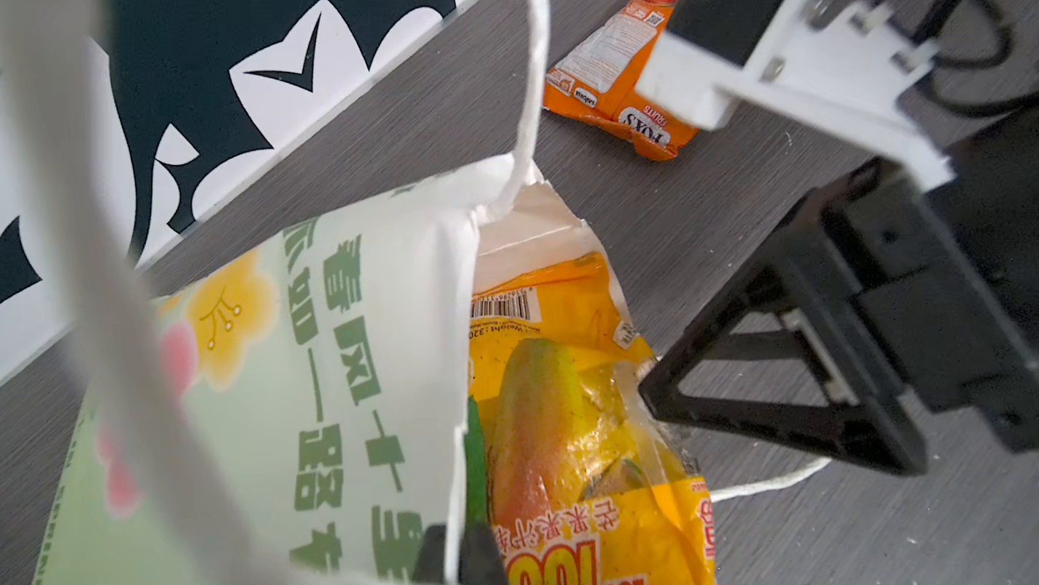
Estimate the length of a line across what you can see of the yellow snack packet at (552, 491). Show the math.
Physical span ≈ 8.1 cm
Edges: (487, 514), (672, 450)
Span in pixels = sqrt((672 - 487)^2 + (514 - 450)^2) = 196 px
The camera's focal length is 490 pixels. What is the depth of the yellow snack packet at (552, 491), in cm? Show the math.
Depth = focal length * physical span / span in pixels = 490 * 8.1 / 196 = 20.2 cm
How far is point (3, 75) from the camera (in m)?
0.331
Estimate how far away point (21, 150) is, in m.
0.359
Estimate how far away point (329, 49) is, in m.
0.463
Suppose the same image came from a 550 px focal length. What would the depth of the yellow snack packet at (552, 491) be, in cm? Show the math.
Depth = focal length * physical span / span in pixels = 550 * 8.1 / 196 = 22.7 cm
